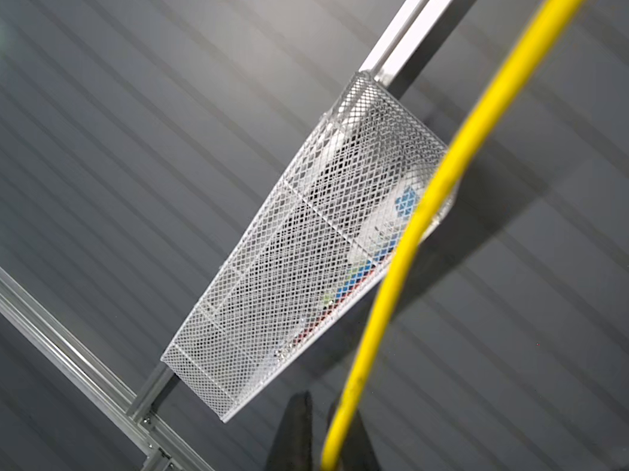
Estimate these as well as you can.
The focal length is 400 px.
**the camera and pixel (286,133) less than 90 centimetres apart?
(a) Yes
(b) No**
a

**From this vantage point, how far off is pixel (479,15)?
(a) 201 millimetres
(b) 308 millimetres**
b

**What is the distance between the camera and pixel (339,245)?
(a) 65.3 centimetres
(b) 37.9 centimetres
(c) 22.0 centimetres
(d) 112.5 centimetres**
b

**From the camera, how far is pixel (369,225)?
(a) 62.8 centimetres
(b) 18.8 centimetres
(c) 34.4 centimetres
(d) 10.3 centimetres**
c

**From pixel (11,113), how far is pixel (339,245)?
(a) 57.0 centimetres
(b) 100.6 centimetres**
a

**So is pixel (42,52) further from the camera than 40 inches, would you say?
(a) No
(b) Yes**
a

